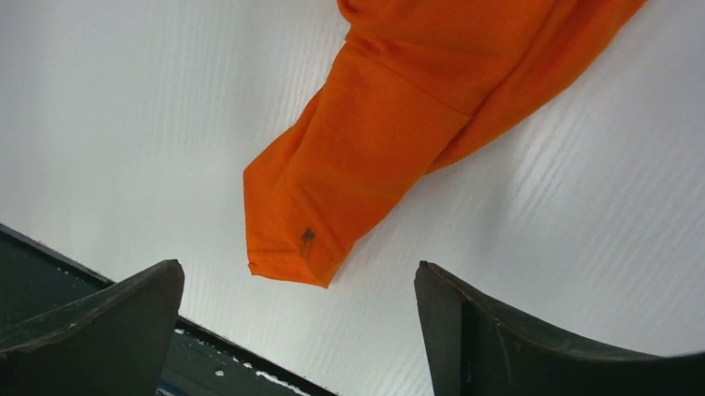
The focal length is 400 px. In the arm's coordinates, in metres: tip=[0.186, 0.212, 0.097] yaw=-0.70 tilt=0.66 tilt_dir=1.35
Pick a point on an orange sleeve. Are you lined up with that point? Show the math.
Orange sleeve: pixel (449, 66)
Where the gripper would land if it went straight down: (338, 225)
Offset right in the picture ≈ 0.047 m
Offset up in the picture ≈ 0.073 m
Picture right, in the arm's axes = (cos(yaw), sin(yaw)) = (cos(-0.70), sin(-0.70)) = (0.765, -0.644)
Picture up, in the arm's axes = (-sin(yaw), cos(yaw)) = (0.644, 0.765)
Move = offset right × picture right + offset up × picture up = 0.047 × (0.765, -0.644) + 0.073 × (0.644, 0.765) = (0.083, 0.026) m
New position = tip + move = (0.186, 0.212) + (0.083, 0.026) = (0.269, 0.238) m
Distance to move = √(0.083² + 0.026²) = 0.087 m
Lined up (within 0.02 m)? 0.087 ≥ 0.02, so no
